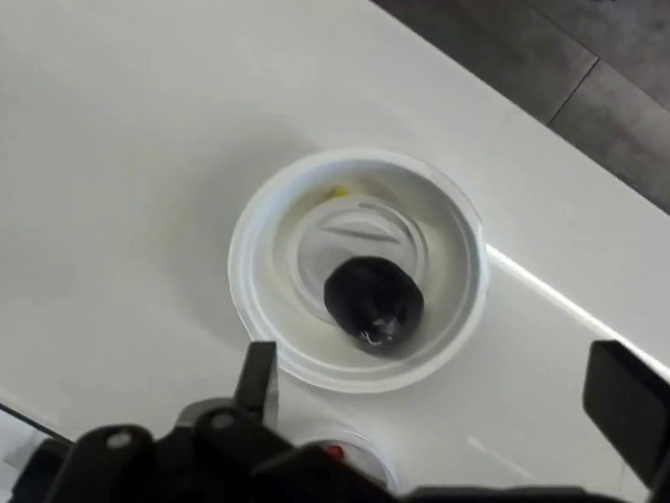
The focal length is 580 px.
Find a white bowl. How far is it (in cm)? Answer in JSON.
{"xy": [248, 260], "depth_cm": 34.6}
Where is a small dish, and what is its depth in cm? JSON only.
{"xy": [380, 465], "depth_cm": 42.4}
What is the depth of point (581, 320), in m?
0.40
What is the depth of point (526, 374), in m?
0.41
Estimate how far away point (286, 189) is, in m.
0.33
